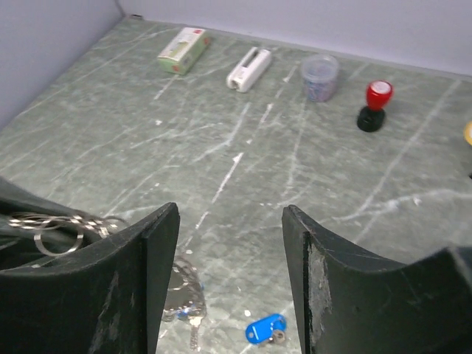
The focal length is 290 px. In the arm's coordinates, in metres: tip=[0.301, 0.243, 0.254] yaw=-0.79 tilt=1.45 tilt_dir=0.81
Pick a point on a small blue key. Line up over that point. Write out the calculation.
Small blue key: at (268, 330)
Going straight down, the gripper lands at: (273, 295)
Gap right in the picture ≈ -0.008 m
Gap up in the picture ≈ -0.039 m
Picture right, in the arm's axes = (cos(yaw), sin(yaw)) = (cos(-0.79), sin(-0.79)) = (0.704, -0.710)
Picture up, in the arm's axes = (-sin(yaw), cos(yaw)) = (0.710, 0.704)
Move = gap right × picture right + gap up × picture up = -0.008 × (0.704, -0.710) + (-0.039) × (0.710, 0.704) = (-0.033, -0.022) m
Target = tip + move = (0.301, 0.243) + (-0.033, -0.022) = (0.268, 0.221) m
Distance to move = √((-0.033)² + (-0.022)²) = 0.040 m
Lined up before the move (within 0.02 m)? 0.040 ≥ 0.02, so no
